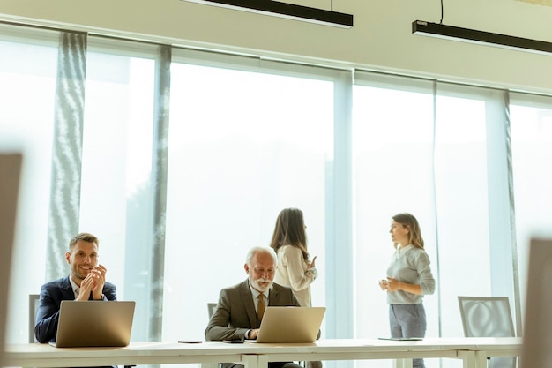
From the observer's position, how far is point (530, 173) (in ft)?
23.8

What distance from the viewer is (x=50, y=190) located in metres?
5.35

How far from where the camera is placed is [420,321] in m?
5.37

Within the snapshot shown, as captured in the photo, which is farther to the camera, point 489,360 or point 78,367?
point 489,360

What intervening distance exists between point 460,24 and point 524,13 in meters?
0.87

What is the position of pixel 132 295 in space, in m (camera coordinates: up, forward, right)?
(-0.87, 5.53, -1.13)

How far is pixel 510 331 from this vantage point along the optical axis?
16.6ft

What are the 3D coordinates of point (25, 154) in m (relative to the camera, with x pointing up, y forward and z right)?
(0.04, 0.90, -0.32)

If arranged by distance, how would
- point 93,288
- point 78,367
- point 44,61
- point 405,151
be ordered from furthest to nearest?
point 405,151 → point 44,61 → point 93,288 → point 78,367

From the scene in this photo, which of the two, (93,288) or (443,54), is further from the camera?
(443,54)

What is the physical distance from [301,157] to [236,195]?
0.71m

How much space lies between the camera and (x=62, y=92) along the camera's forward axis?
216 inches

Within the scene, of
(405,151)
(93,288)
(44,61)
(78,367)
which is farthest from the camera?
(405,151)

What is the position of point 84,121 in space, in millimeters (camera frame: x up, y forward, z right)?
(495, 5555, -1516)

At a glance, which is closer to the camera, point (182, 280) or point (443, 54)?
point (182, 280)

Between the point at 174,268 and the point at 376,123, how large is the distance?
2.36m

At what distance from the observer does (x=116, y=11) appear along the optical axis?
565 cm

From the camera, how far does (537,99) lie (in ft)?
24.3

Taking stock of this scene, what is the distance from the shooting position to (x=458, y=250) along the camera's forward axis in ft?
22.2

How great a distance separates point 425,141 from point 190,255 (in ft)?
8.43

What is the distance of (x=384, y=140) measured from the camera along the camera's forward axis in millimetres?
6613

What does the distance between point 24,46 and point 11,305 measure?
4.94 metres

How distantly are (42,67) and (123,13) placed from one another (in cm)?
78
